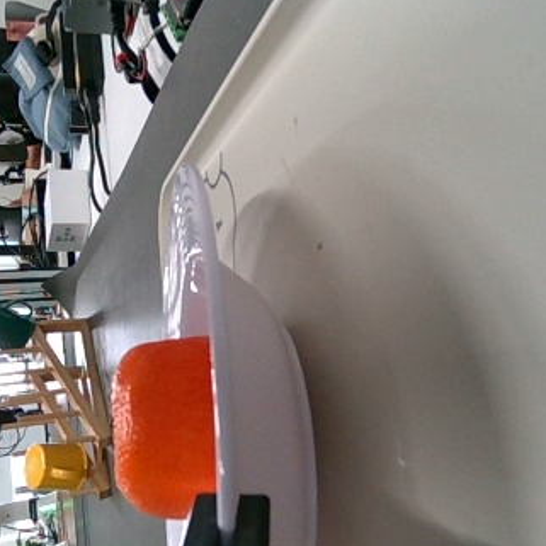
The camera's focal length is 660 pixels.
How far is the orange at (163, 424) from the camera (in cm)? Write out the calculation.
Actual size ≈ 6.0 cm
Edge pixels: (160, 340), (167, 519)
Size in pixels = √((167 − 160)² + (519 − 340)²) = 179 px
Distance = focal length × actual size ÷ size in pixels = 660 × 6.0 ÷ 179 = 22.1 cm
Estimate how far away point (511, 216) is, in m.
0.132
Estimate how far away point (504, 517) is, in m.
0.138
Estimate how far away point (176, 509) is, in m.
0.217
